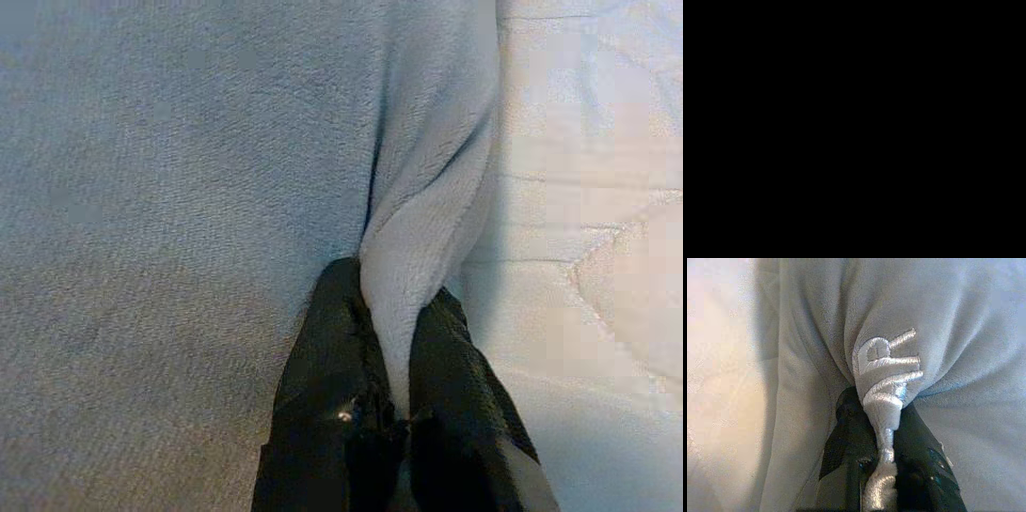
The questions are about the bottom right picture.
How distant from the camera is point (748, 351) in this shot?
0.156m

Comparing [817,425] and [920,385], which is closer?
[920,385]

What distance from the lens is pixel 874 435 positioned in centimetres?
6.3

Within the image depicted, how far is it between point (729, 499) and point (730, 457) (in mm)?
20

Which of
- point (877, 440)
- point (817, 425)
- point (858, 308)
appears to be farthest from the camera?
point (817, 425)

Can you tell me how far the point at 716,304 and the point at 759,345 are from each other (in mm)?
44

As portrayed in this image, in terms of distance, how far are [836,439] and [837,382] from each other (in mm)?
42

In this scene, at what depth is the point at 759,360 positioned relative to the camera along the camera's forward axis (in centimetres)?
15.6

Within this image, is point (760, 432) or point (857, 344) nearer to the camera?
point (857, 344)

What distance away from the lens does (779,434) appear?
119 millimetres

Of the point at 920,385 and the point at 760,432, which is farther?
the point at 760,432

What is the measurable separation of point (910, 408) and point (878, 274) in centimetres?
5.4

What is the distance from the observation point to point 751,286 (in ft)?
0.617

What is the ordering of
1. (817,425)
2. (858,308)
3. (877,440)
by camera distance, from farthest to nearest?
(817,425), (858,308), (877,440)

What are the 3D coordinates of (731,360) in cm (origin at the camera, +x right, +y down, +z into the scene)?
(-8.5, -1.7, 14.7)

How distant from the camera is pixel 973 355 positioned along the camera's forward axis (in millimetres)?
92

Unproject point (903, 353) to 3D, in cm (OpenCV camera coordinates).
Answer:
(1.5, -1.1, 7.2)

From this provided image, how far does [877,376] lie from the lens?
0.230ft

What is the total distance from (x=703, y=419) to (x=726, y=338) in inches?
2.41

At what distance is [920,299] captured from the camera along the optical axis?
0.080m

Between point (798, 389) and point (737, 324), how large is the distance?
0.091m

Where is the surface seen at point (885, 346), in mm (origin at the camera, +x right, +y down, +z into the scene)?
(9, -13, 74)

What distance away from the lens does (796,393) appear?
4.56 inches
